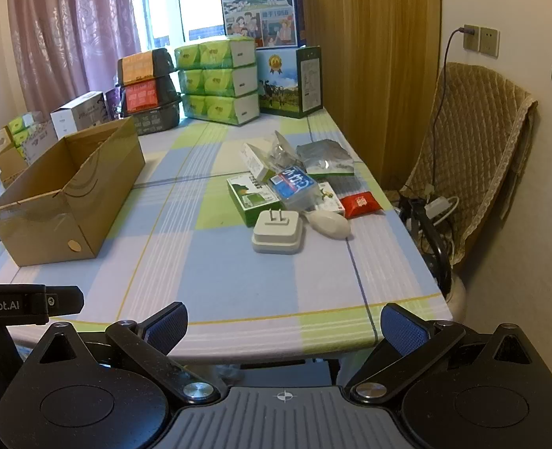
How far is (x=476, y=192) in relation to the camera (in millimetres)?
689

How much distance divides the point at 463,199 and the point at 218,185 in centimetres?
69.9

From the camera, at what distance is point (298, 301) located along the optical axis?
0.324 meters

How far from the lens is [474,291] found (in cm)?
84.5

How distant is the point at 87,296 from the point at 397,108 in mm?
1083

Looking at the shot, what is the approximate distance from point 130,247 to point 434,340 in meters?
0.449

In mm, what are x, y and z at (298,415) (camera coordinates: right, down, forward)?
(4, 37, 49)

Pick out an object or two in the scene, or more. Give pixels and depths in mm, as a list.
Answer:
- white plug (279, 232): 379 mm
- table (222, 277): 362 mm
- silver pouch (327, 160): 477 mm
- green carton (252, 198): 446 mm
- red packet (360, 204): 429 mm

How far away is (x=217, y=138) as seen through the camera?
2.440ft

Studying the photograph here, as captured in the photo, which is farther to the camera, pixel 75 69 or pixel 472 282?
pixel 75 69

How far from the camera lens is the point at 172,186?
56.9cm

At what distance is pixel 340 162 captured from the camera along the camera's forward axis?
18.74 inches

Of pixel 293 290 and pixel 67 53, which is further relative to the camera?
pixel 67 53

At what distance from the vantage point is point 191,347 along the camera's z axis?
0.284 meters

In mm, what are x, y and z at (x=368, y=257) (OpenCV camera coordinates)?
(119, 42, 366)

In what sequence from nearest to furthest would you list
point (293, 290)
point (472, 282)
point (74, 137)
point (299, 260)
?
point (293, 290) → point (299, 260) → point (74, 137) → point (472, 282)

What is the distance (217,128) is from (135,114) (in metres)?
0.275

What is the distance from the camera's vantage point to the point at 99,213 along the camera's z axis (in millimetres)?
436
